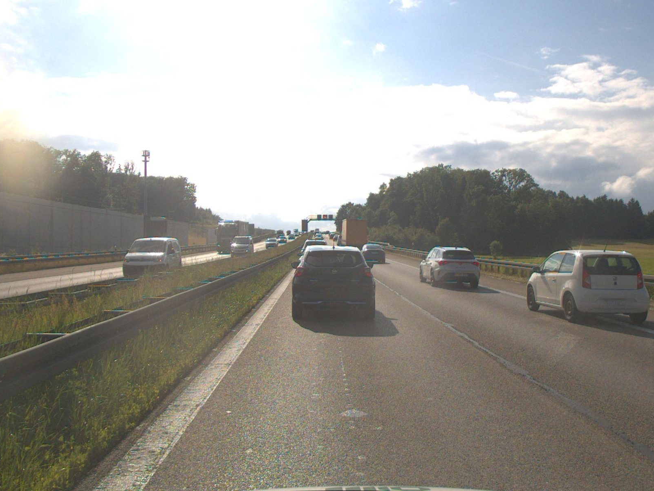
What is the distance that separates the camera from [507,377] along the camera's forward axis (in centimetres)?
773

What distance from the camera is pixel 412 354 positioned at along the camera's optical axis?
9340 mm

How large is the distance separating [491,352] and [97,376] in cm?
558

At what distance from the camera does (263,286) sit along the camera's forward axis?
2002 cm

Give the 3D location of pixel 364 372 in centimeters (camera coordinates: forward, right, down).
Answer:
(800, 46, 146)

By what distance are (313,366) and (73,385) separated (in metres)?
3.37

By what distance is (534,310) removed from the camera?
15.9 meters

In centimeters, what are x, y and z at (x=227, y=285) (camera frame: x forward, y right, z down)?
(1547, -233, 89)

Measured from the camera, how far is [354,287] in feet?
43.3

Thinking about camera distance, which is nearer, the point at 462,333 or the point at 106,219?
the point at 462,333

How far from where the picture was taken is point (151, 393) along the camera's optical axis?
6281mm

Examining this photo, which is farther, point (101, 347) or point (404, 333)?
point (404, 333)

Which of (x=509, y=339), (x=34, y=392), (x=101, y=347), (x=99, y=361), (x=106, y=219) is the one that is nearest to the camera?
(x=34, y=392)

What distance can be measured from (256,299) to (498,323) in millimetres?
6514

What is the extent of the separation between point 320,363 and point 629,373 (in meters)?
3.88

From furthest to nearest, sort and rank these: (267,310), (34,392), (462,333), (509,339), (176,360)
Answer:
1. (267,310)
2. (462,333)
3. (509,339)
4. (176,360)
5. (34,392)

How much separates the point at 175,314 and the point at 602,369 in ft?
19.6

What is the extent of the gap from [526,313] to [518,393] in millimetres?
8675

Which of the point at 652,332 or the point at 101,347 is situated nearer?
the point at 101,347

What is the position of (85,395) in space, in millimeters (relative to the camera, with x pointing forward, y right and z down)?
(5317, -1924, 1138)

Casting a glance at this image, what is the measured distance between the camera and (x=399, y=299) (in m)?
18.5

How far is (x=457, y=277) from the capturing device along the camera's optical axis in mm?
23678

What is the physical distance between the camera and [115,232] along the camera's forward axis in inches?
3161
